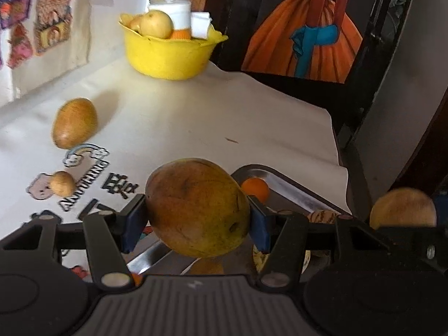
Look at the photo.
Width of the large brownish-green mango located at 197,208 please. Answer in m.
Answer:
0.048 metres
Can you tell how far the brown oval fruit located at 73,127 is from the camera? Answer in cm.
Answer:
Its depth is about 29.8 centimetres.
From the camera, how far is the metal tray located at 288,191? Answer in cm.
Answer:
32.6 centimetres, roughly.
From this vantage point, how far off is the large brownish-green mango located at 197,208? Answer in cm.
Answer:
Roughly 11.7 centimetres.
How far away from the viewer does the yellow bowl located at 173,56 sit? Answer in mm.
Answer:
466 millimetres or so.
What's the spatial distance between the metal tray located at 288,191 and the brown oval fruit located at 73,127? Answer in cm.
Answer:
approx 27.4 centimetres
